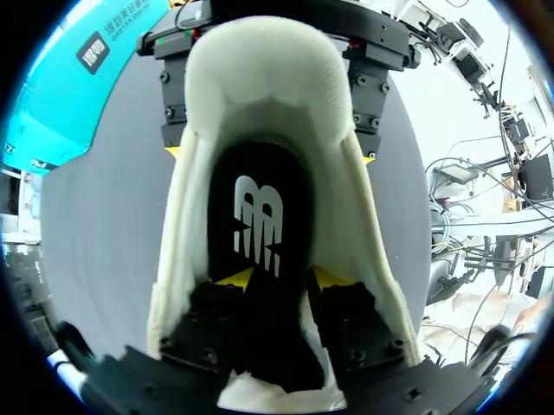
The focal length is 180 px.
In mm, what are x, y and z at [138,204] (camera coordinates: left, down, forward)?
(133, 3, 129)

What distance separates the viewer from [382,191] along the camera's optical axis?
0.153 metres

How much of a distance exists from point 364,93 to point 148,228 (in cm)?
18.7

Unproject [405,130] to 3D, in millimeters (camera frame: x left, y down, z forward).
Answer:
(-143, -83, 166)

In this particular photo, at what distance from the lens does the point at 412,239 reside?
151 mm

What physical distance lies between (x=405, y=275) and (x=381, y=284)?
126mm

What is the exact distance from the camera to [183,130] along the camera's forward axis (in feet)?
0.261

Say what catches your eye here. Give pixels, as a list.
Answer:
- black insole (260, 199)

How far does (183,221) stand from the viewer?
0.194ft

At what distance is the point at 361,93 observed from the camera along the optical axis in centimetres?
7.3

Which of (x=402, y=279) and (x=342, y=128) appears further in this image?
(x=402, y=279)

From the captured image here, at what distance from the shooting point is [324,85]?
0.153 feet

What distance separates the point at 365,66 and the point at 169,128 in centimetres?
10.5

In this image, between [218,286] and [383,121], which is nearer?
[218,286]

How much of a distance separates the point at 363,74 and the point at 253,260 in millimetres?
118

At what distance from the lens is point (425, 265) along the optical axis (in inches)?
5.90

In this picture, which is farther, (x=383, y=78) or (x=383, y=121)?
(x=383, y=121)

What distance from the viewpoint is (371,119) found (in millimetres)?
81
